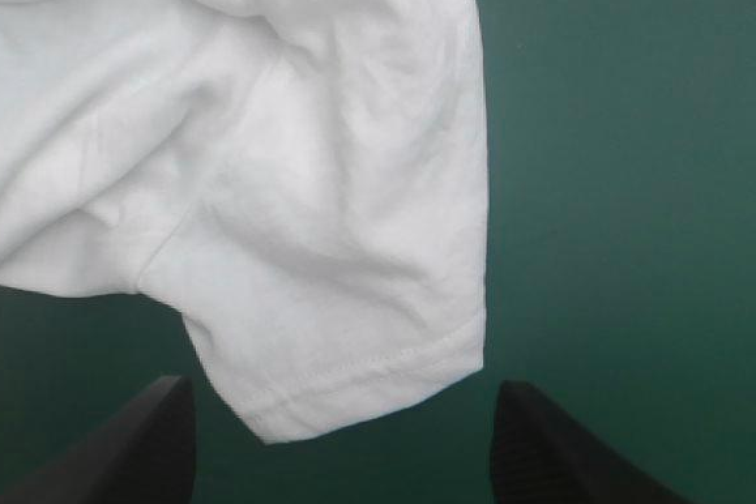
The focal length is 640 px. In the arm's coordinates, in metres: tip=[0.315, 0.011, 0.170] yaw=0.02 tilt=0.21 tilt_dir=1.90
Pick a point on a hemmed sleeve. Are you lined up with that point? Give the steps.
Hemmed sleeve: at (351, 261)
Spot straight below the gripper: (357, 313)
Gap right in the picture ≈ -0.003 m
Gap up in the picture ≈ 0.017 m
Picture right, in the arm's axes = (cos(yaw), sin(yaw)) = (cos(0.02), sin(0.02)) = (1.000, 0.020)
Picture up, in the arm's axes = (-sin(yaw), cos(yaw)) = (-0.020, 1.000)
Move = gap right × picture right + gap up × picture up = -0.003 × (1.000, 0.020) + 0.017 × (-0.020, 1.000) = (-0.003, 0.017) m
New position = tip + move = (0.315, 0.011) + (-0.003, 0.017) = (0.312, 0.028) m
Length of the move = √((-0.003)² + 0.017²) = 0.017 m
Lined up (within 0.02 m)? 0.017 < 0.02, so yes
